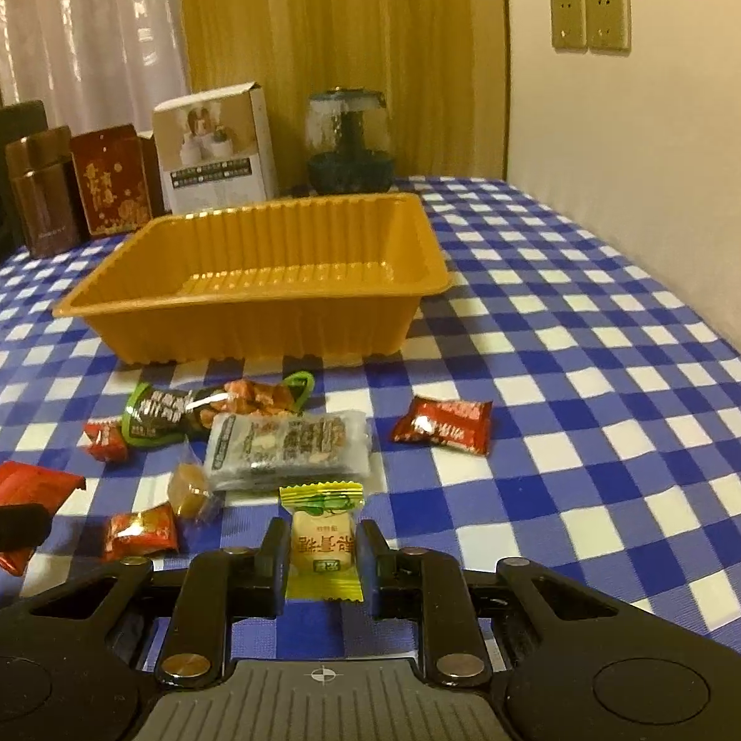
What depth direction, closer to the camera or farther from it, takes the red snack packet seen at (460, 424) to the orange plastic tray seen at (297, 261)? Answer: farther
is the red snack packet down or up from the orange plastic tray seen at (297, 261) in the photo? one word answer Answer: down
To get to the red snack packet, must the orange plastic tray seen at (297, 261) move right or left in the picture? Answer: right
